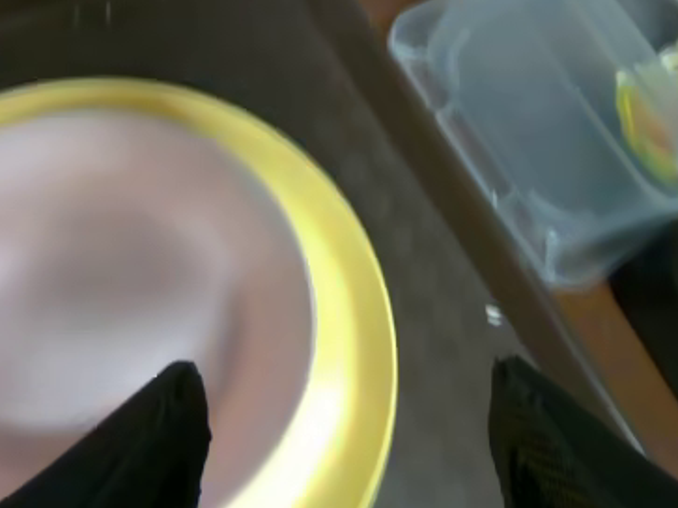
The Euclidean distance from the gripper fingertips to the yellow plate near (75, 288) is six inches.
